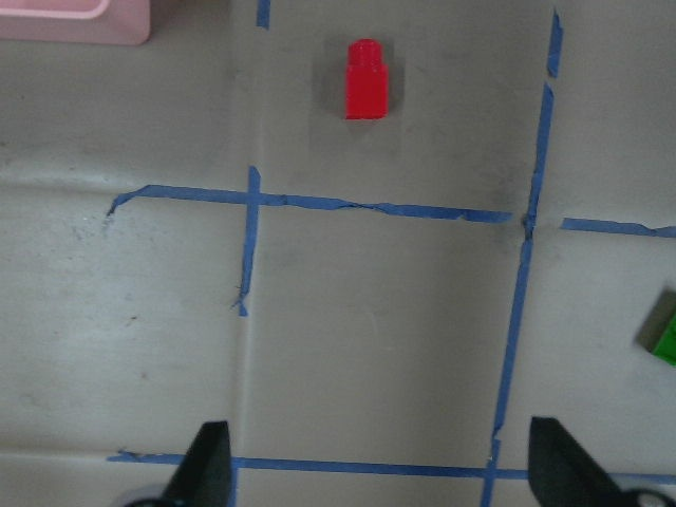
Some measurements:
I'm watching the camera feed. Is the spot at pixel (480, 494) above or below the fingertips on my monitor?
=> Below
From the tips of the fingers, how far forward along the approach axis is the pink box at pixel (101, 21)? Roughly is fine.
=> About 6 inches
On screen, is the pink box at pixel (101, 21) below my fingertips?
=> No
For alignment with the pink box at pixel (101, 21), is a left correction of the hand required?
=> Yes
